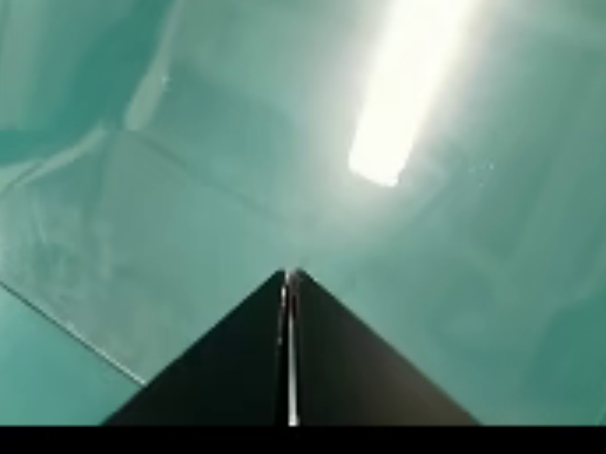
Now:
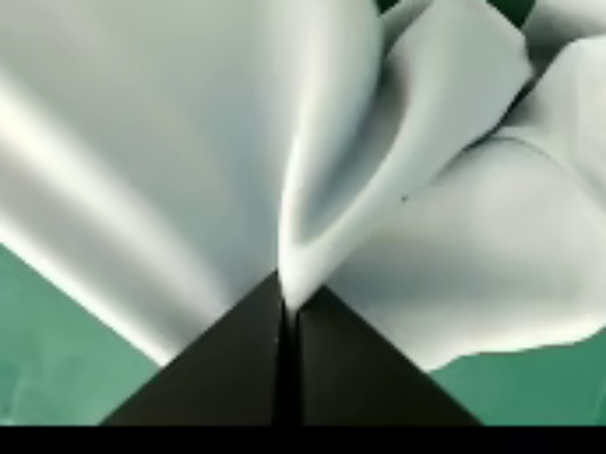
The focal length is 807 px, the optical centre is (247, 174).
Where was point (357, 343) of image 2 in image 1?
on the gripper
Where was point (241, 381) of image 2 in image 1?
on the gripper
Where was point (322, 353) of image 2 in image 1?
on the gripper
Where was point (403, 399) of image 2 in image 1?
on the gripper
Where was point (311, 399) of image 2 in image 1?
on the gripper
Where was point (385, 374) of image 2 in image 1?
on the gripper
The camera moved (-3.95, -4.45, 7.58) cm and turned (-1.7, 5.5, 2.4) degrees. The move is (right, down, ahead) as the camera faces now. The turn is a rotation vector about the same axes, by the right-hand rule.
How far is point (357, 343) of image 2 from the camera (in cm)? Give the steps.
In image 1: it moves with the camera, so can't triangulate
Estimated depth ≈ 12.7 cm
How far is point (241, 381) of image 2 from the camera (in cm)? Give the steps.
In image 1: it moves with the camera, so can't triangulate
Estimated depth ≈ 11.5 cm
